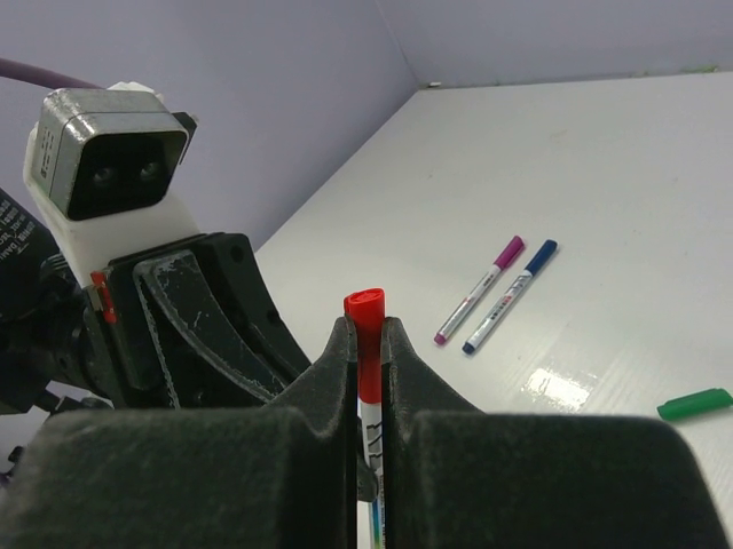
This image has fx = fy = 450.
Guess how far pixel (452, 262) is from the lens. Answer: 50.2 cm
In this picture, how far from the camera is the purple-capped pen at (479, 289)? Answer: 44.6 cm
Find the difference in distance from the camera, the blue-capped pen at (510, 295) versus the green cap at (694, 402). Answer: 13.3 cm
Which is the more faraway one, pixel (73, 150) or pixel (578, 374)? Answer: Pixel (578, 374)
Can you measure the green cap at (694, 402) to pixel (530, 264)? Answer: 18.0 cm
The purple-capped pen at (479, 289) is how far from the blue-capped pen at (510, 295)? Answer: 3.4 cm
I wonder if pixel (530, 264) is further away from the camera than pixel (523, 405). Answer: Yes
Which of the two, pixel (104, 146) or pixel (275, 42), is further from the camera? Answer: Pixel (275, 42)
